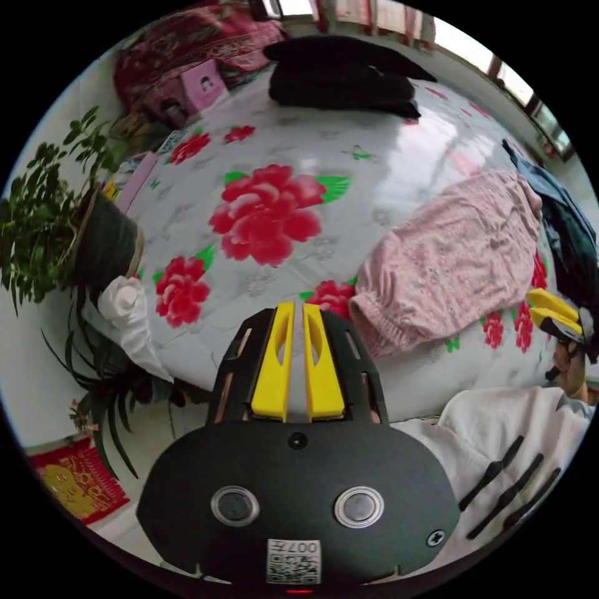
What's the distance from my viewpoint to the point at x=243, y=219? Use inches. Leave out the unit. 10.9
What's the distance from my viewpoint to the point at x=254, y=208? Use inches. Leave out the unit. 10.9
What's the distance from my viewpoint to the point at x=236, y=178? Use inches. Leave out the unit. 11.3
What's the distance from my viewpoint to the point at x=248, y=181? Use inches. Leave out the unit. 11.1
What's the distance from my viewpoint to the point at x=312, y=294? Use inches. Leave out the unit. 10.1
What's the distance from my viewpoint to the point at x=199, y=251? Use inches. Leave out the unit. 11.0
